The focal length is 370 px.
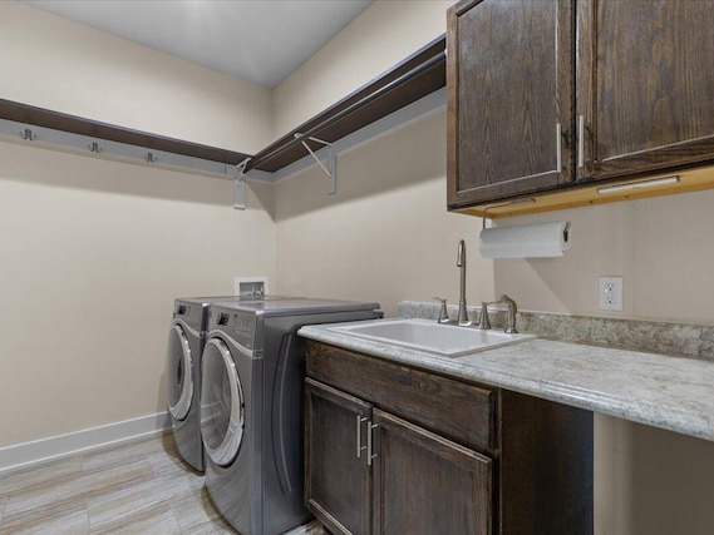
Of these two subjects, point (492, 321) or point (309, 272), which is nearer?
point (492, 321)

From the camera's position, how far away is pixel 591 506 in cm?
119

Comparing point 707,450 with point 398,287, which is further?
point 398,287

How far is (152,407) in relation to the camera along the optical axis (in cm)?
265

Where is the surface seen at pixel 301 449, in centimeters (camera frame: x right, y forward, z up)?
(-24, 164, -80)

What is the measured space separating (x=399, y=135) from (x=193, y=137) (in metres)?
1.66

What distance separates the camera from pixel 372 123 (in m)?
2.18

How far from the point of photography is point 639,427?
1.11 meters

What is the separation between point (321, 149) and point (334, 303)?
1204 millimetres

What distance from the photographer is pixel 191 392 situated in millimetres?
2081

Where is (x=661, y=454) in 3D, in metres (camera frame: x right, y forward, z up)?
(0.92, 1.07, -0.56)

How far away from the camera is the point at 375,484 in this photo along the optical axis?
1256mm

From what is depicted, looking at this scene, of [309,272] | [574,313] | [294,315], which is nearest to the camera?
[574,313]

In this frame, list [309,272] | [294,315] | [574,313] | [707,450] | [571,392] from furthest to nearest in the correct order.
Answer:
[309,272]
[294,315]
[574,313]
[707,450]
[571,392]

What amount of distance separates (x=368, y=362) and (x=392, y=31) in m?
1.82

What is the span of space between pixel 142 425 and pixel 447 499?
7.77 ft

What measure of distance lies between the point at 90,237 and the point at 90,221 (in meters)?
0.11

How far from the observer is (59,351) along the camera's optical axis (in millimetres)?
2349

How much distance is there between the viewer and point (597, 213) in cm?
126

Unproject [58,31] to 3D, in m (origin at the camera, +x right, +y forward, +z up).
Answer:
(-1.80, 2.31, 1.43)

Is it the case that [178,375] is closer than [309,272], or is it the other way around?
[178,375]

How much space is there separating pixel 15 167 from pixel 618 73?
2955mm

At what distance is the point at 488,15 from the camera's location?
123cm
